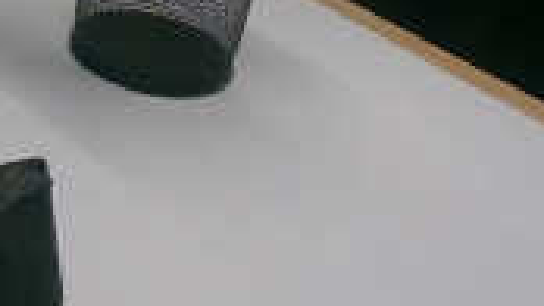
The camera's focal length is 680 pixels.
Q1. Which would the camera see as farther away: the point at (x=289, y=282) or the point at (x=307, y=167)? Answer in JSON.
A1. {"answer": "point at (x=307, y=167)"}

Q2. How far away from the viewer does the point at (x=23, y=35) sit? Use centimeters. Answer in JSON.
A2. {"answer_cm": 33.6}

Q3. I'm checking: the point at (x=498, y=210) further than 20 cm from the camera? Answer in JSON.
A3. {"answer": true}

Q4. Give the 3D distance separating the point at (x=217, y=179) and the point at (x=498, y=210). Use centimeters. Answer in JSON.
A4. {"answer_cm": 13.7}

